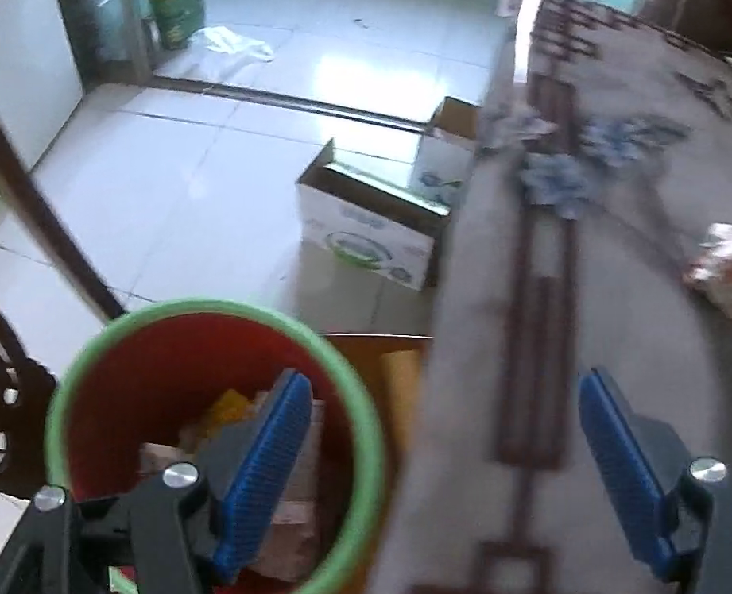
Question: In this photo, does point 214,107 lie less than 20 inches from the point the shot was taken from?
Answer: No

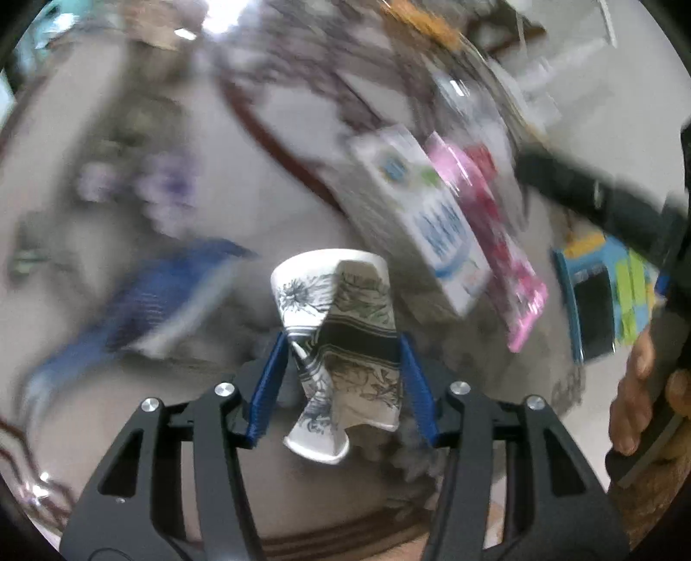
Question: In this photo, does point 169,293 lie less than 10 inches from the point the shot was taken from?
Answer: Yes

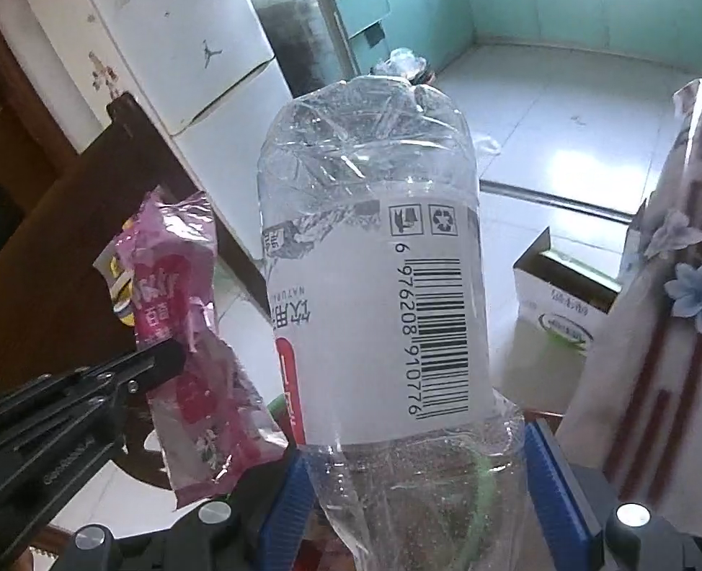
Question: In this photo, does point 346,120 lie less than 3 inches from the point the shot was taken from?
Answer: No

